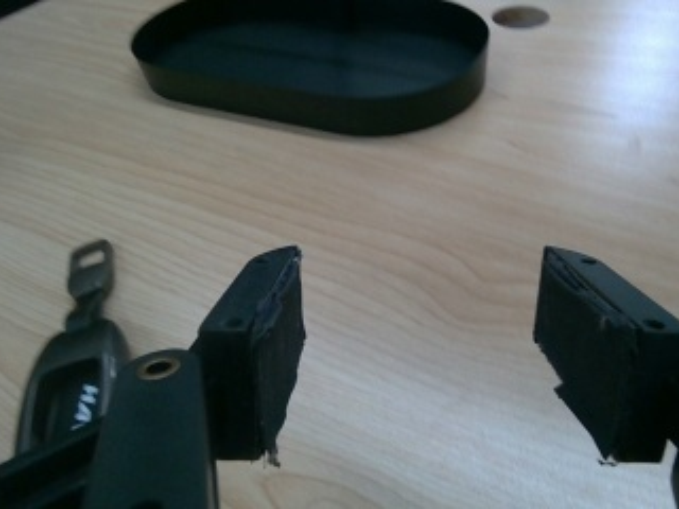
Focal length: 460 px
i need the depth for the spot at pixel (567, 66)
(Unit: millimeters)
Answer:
That's 329 millimeters.
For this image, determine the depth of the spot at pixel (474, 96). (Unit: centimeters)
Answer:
I'd say 31.0 centimeters.
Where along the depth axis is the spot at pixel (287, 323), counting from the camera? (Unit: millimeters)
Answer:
The camera is 86 millimeters from the spot at pixel (287, 323).
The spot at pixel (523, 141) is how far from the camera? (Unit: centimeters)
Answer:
It's 28.0 centimeters away.
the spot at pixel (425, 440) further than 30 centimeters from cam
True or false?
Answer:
false
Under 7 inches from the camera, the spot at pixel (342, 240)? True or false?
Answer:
false
